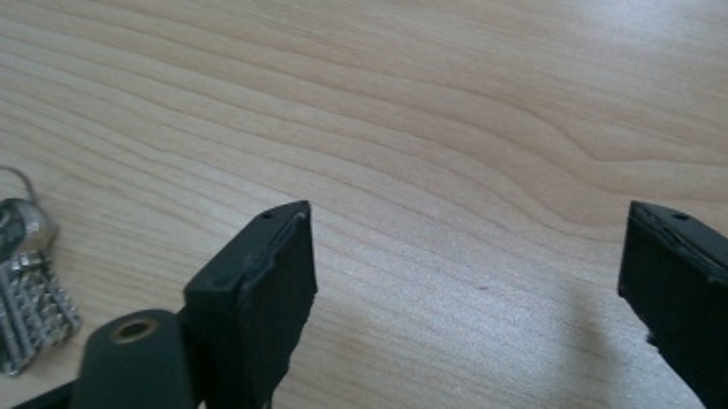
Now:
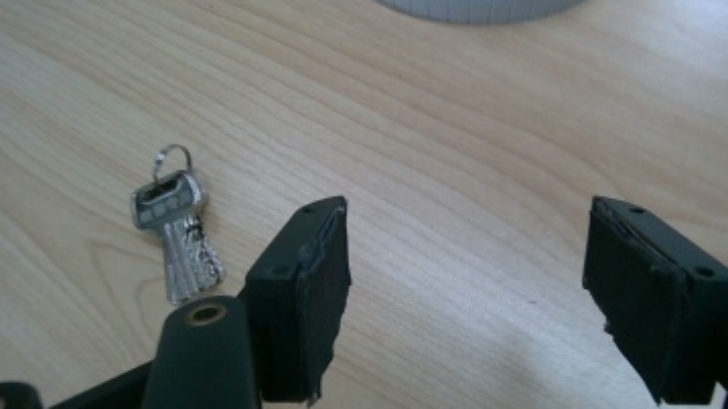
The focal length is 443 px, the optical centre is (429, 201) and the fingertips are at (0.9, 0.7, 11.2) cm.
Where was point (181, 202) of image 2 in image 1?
[8, 239]
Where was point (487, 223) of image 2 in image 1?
[415, 201]
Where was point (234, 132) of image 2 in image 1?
[91, 143]
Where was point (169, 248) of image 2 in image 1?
out of view
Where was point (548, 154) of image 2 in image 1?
[479, 110]
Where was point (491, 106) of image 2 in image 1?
[405, 66]
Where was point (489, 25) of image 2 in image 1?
out of view
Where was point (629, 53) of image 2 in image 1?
out of view
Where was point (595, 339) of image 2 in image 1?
[567, 320]
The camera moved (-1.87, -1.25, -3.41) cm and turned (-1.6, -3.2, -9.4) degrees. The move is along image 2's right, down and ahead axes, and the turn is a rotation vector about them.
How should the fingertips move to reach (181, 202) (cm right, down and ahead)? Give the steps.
In image 1: (8, 239)
Lens distortion: small
Without the rotation = (8, 239) rotated by (1.6, 3.2, 9.4) degrees = (53, 161)
Parallax in x = 53 − 181 = -128 px
Pixels from centre = 53 − 429 = -376 px
Depth = (focal length × move right − pixels from centre × move ahead) / parallax = (443 × (-1.87) − (-376) × (-3.41)) / (-128) = (-828.41 − 1282.16) / (-128) = -2110.57 / (-128) = 16.5 cm
Right of the camera = (x − centre x) × depth / focal length = (181 − 429) × 16.5 / 443 = -9.2 cm
Down from the camera = (y − centre y) × depth / focal length = (202 − 201) × 16.5 / 443 = 0.0 cm
From the fingertips = (right, down, depth) − fingertips = (-9.2, 0.0, 16.5) − (0.9, 0.7, 11.2) = (-10.1, -0.7, 5.3) cm
Between the fingers? no
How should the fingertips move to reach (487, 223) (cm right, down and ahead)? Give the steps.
In image 1: (415, 201)
Lens distortion: small
Without the rotation = (415, 201) rotated by (1.6, 3.2, 9.4) degrees = (441, 188)
Parallax in x = 441 − 487 = -46 px
Pixels from centre = 441 − 429 = 12 px
Depth = (focal length × move right − pixels from centre × move ahead) / parallax = (443 × (-1.87) − 12 × (-3.41)) / (-46) = (-828.41 − (-40.92)) / (-46) = -787.49 / (-46) = 17.1 cm
Right of the camera = (x − centre x) × depth / focal length = (487 − 429) × 17.1 / 443 = 2.2 cm
Down from the camera = (y − centre y) × depth / focal length = (223 − 201) × 17.1 / 443 = 0.8 cm
From the fingertips = (right, down, depth) − fingertips = (2.2, 0.8, 17.1) − (0.9, 0.7, 11.2) = (1.3, 0.1, 5.9) cm
Between the fingers? no
